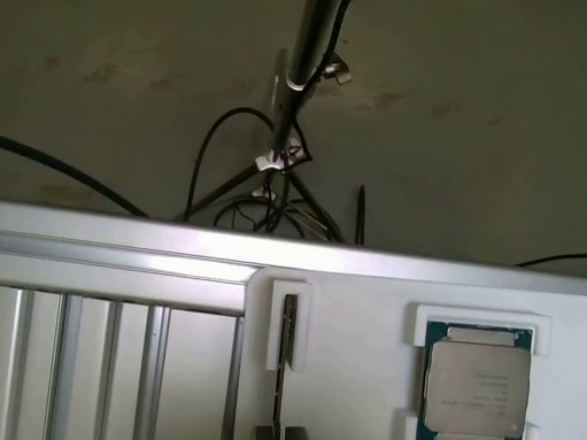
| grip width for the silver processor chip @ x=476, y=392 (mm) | 43 |
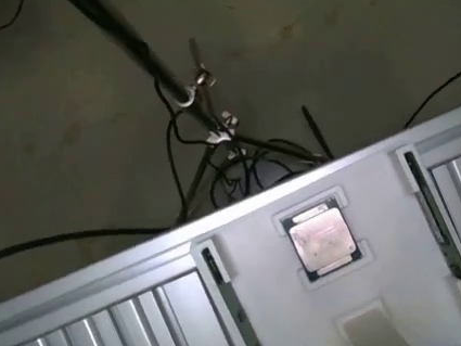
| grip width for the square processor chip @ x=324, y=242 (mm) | 43 |
